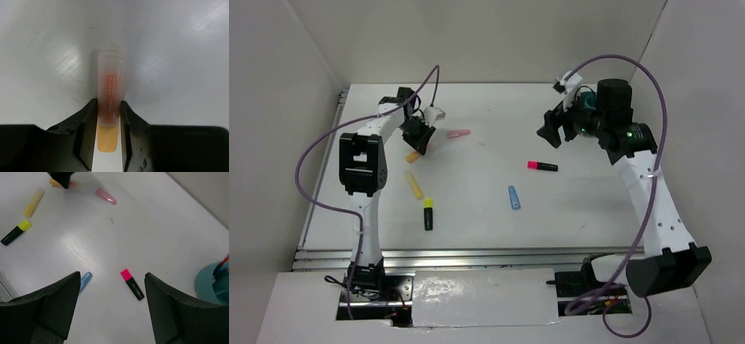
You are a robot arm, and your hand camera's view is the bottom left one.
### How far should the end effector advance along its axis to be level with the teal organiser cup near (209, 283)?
11.0 centimetres

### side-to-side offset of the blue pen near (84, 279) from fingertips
9.6 centimetres left

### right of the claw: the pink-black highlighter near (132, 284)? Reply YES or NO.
YES

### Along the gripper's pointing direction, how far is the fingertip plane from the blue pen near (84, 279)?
14.5 centimetres

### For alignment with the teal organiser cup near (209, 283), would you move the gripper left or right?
right

